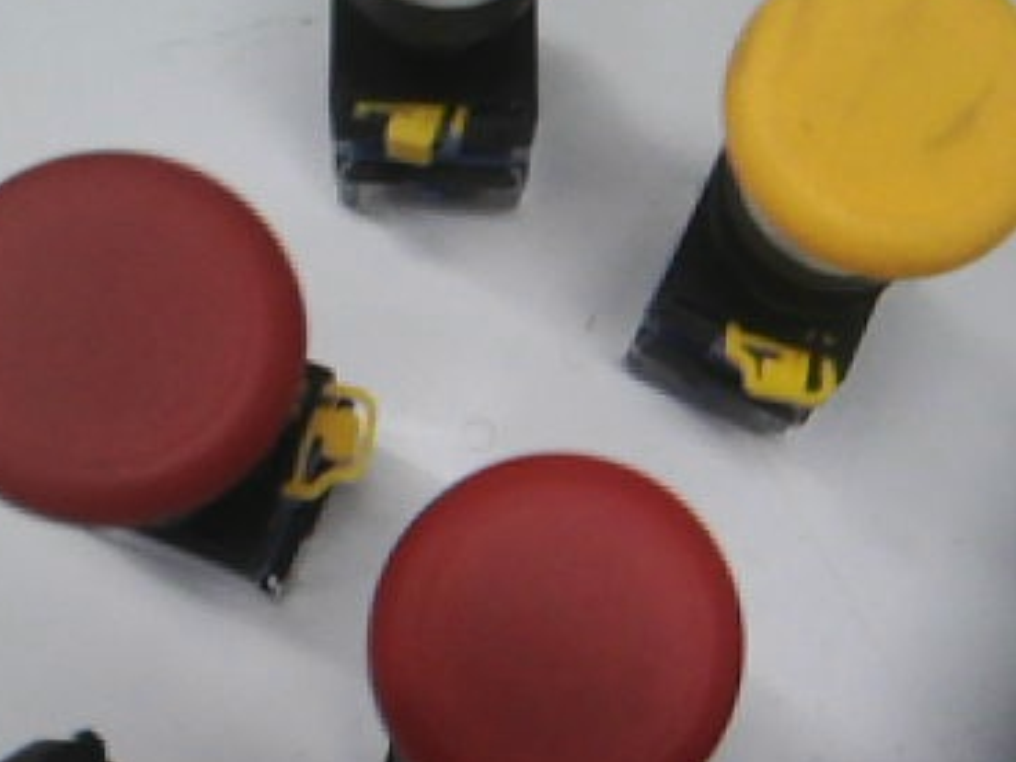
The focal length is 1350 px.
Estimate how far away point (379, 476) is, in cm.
21.1
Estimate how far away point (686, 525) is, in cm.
13.9
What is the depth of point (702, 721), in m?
0.136
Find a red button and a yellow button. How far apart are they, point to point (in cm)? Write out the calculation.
Red button: pixel (109, 310), depth ≈ 13.5 cm
Yellow button: pixel (893, 84), depth ≈ 15.0 cm
Offset in the image plane ≈ 8.6 cm
Depth offset = 15.0 - 13.5 = 1.5 cm
Total distance = √(offset in the image plane² + depth offset²) = √(8.6² + 1.5²) = 8.7 cm
